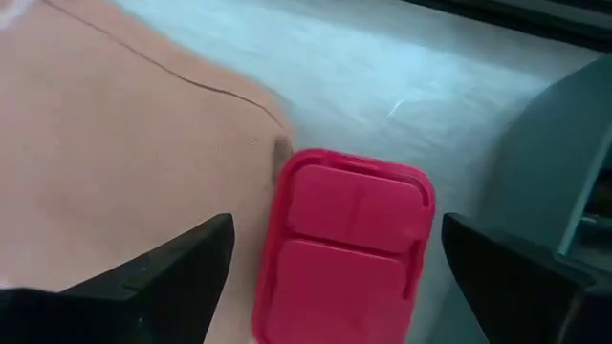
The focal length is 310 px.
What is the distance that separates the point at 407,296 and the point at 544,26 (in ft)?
0.591

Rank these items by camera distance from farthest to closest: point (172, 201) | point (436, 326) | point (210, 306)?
point (436, 326) > point (172, 201) > point (210, 306)

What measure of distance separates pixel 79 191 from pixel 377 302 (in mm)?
135

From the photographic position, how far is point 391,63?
0.177 metres

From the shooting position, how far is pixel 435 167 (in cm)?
17.8

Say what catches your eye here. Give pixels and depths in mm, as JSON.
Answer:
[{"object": "red-topped boxy spice container", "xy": [341, 250], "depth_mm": 98}]

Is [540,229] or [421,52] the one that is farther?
[421,52]

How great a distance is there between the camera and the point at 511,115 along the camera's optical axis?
177 millimetres

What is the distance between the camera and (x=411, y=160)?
0.583 ft

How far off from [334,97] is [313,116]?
0.053ft

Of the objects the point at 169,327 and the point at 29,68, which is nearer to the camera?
the point at 169,327

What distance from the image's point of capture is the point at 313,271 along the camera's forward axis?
0.099 metres

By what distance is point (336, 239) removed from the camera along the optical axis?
98mm

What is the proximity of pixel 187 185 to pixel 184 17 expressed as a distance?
101mm

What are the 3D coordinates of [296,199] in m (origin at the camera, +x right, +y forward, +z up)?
(-0.004, 0.098, -0.008)

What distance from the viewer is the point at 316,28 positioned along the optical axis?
177 millimetres

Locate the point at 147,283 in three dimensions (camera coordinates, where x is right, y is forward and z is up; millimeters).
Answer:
(-32, 60, -22)

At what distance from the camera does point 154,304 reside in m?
0.062
